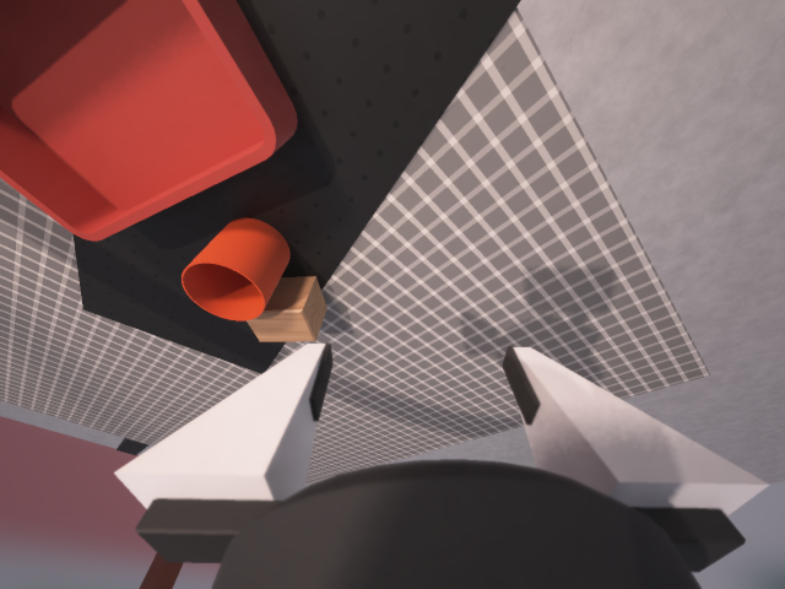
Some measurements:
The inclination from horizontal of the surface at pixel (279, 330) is 0 deg.
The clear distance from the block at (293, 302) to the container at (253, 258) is 0.5 centimetres.
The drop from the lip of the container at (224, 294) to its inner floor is 5.8 centimetres.
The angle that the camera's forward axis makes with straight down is 43 deg.
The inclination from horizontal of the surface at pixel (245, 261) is 90 deg.
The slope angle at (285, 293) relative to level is 90 deg.
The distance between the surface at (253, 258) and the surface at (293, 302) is 5.4 centimetres.
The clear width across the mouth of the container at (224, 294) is 5.7 centimetres.
